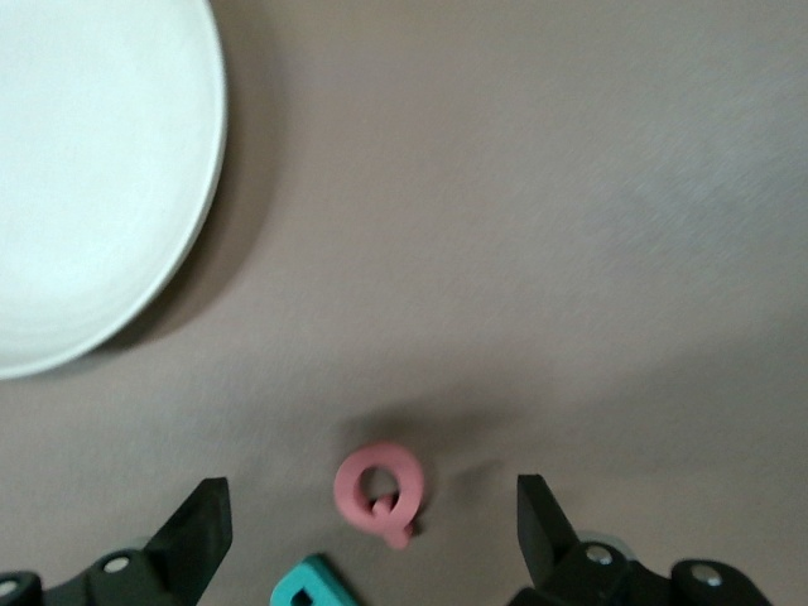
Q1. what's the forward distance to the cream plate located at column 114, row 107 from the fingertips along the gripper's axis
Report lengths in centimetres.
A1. 6.1 cm

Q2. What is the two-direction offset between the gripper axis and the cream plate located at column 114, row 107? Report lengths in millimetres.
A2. 114 mm left / 138 mm up

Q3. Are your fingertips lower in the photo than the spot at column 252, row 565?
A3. no

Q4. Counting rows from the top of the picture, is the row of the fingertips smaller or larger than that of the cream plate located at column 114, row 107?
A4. larger

